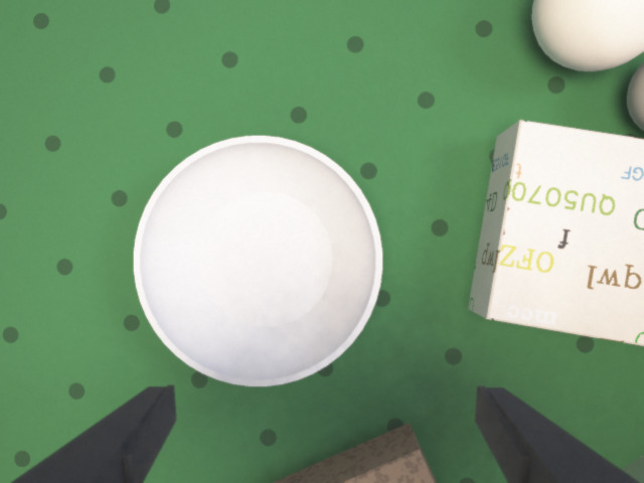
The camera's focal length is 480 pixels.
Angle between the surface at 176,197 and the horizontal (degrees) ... 56
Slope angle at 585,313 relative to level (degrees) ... 0
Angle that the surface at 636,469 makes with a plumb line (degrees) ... 0
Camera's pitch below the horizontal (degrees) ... 87
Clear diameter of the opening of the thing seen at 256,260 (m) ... 0.11
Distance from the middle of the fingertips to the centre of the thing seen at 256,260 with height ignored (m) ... 0.05
